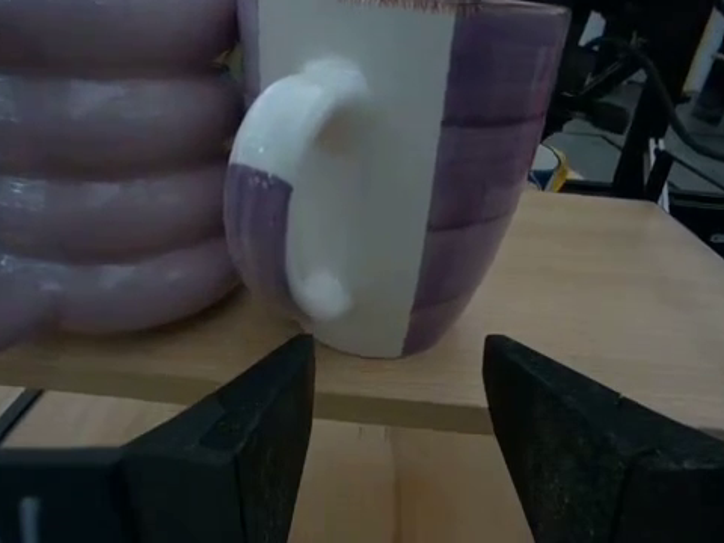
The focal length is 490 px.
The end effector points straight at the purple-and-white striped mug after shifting 0.5 cm left and 4.5 cm up.
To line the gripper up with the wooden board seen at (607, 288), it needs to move 9.5 cm right.
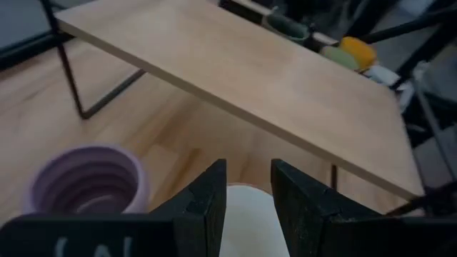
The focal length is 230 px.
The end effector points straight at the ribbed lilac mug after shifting 14.8 cm left and 7.0 cm down.
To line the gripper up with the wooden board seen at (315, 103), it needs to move 8.7 cm right.
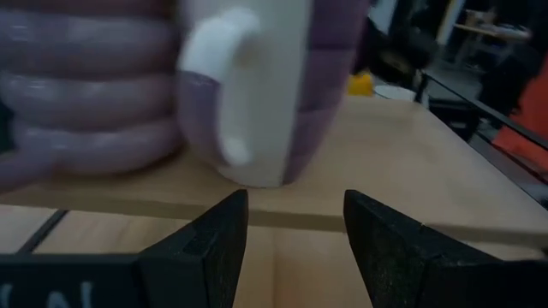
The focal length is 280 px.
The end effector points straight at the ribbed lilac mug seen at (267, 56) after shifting 1.3 cm left and 5.5 cm up.
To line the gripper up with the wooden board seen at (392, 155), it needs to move 7.7 cm right.
